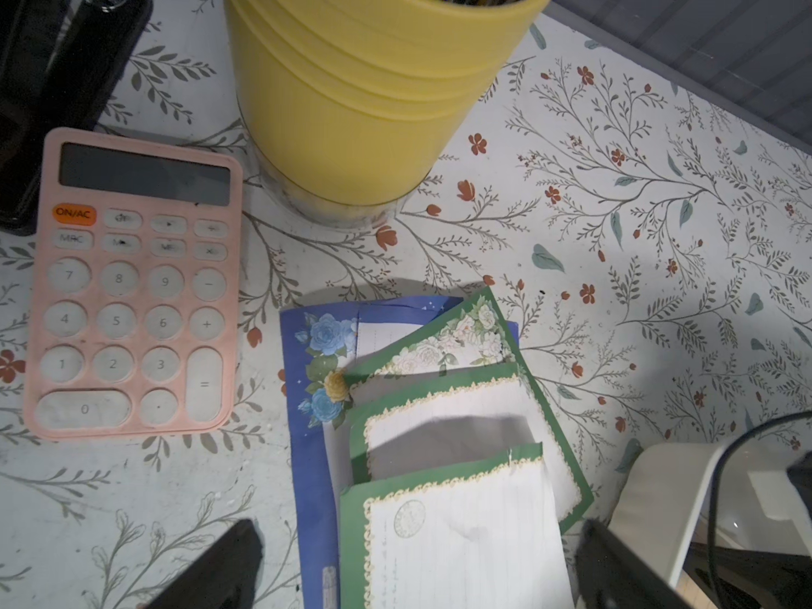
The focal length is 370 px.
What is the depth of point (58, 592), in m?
0.166
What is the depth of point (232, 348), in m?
0.194
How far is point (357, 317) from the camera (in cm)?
21.8
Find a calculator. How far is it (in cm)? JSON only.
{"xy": [137, 264], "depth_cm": 18.3}
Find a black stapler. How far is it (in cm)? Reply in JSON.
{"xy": [16, 83], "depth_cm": 15.8}
